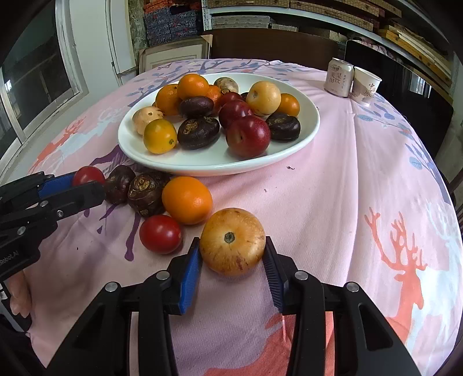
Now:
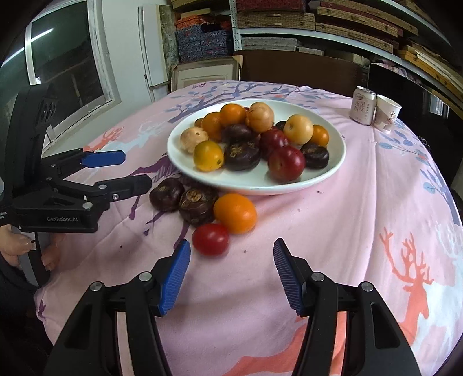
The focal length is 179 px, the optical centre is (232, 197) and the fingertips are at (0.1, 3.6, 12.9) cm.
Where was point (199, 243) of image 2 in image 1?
[147, 239]
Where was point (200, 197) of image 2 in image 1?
[148, 185]
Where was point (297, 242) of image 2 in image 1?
[265, 228]
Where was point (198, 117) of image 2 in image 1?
[156, 97]
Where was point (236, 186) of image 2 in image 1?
[189, 168]
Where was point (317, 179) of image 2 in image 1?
[285, 152]
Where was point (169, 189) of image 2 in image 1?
[118, 178]
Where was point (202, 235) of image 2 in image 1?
[149, 229]
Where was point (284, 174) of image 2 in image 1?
[245, 148]
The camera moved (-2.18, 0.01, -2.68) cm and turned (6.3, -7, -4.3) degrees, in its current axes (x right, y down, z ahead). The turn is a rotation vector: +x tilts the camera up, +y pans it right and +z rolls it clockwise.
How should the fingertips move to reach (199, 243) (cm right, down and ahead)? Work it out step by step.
Match in image 1: (147, 239)
Lens distortion: too large to triangulate
Depth ≈ 14.1 cm
Right of the camera ≈ -2.7 cm
Down from the camera ≈ 3.8 cm
Offset = (right, down, depth) - fingertips = (-2.7, 3.8, 14.1) - (0.1, 3.6, 12.9) = (-2.8, 0.2, 1.2) cm
If I closed now, would that point be between the fingertips? maybe
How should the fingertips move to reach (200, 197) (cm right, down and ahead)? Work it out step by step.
Match in image 1: (148, 185)
Lens distortion: too large to triangulate
Depth ≈ 17.5 cm
Right of the camera = (x - centre x) · depth / focal length = (200 - 232) · 17.5 / 179 = -3.1 cm
Down from the camera = (y - centre y) · depth / focal length = (197 - 197) · 17.5 / 179 = 0.0 cm
Offset = (right, down, depth) - fingertips = (-3.1, 0.0, 17.5) - (0.1, 3.6, 12.9) = (-3.2, -3.6, 4.6) cm
If I closed now, would that point be between the fingertips? no
